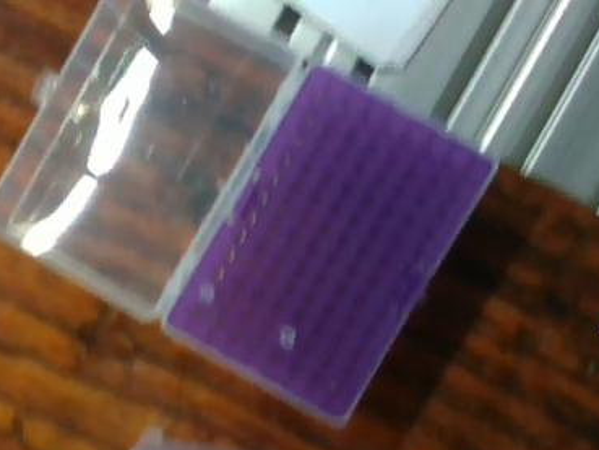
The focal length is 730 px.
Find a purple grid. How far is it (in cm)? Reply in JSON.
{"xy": [318, 262], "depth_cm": 28.2}
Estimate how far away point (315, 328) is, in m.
0.283
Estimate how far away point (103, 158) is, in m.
0.324
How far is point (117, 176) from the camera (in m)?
0.324
